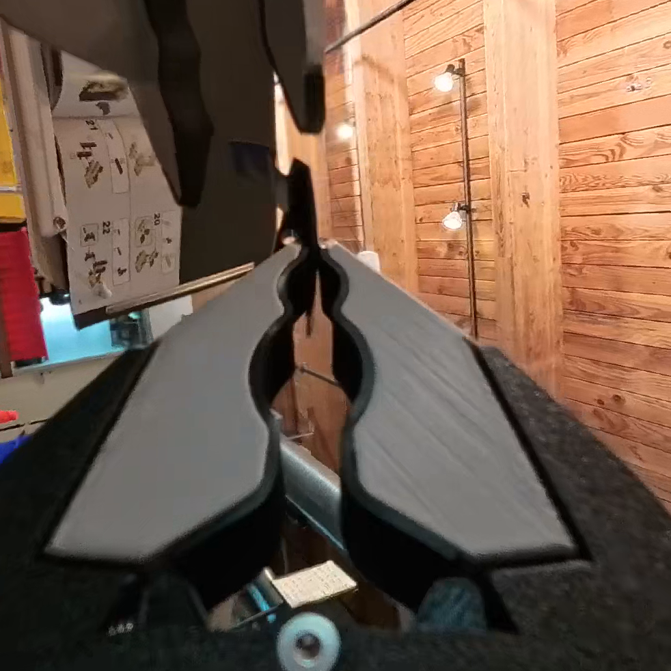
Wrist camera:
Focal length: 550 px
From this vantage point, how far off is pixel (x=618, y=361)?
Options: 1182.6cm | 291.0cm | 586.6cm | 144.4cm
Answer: 291.0cm
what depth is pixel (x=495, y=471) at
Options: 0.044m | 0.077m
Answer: 0.077m
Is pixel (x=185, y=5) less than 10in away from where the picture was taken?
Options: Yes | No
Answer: Yes
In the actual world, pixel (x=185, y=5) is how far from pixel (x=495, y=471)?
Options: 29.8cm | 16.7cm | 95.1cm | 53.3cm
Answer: 16.7cm
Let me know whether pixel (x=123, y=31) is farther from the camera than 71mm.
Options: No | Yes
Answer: Yes
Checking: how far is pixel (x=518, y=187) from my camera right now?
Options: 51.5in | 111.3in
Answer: 111.3in
